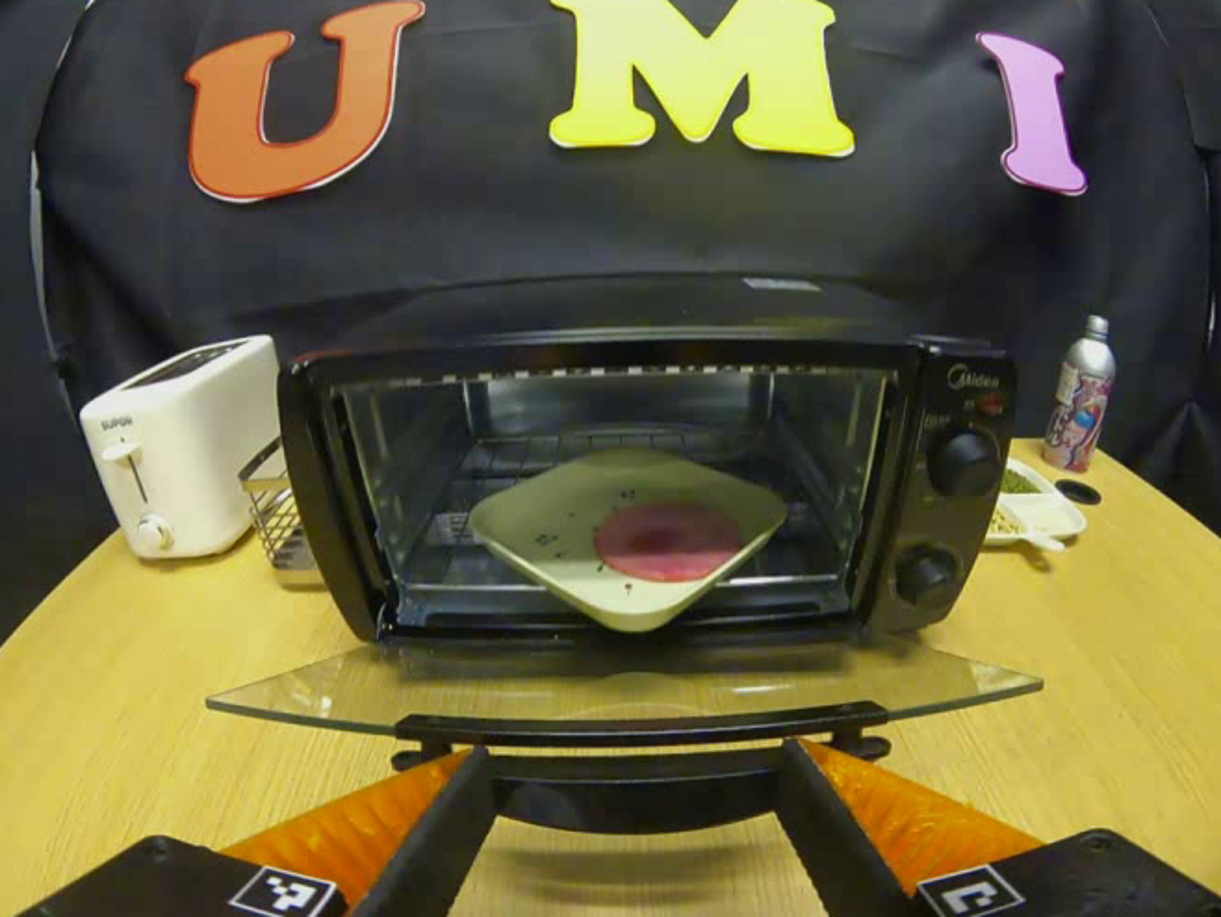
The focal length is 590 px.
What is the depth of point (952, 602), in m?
0.263
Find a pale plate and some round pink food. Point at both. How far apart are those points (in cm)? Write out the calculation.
Pale plate: pixel (529, 520), depth ≈ 31.1 cm
Round pink food: pixel (670, 539), depth ≈ 29.6 cm
Offset across the image ≈ 7.5 cm
Depth offset = 31.1 − 29.6 = 1.5 cm
Straight-line distance = √(offset across the image² + depth offset²) = √(7.5² + 1.5²) = 7.6 cm
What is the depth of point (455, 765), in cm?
12.8
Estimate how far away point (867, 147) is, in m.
0.494
